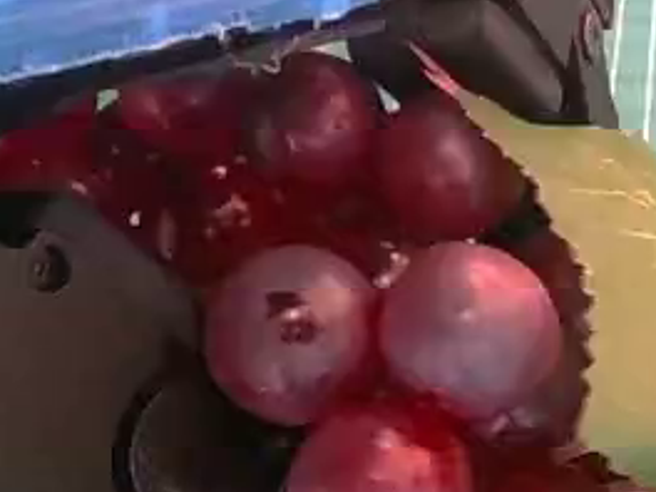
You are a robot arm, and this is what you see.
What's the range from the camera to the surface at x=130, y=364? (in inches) 3 in
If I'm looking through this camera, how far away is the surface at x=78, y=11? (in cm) 6 cm
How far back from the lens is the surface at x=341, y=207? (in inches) 4 in
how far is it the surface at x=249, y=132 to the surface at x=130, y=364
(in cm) 3 cm
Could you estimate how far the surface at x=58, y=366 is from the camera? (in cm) 8 cm
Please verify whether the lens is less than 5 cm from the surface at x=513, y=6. Nope
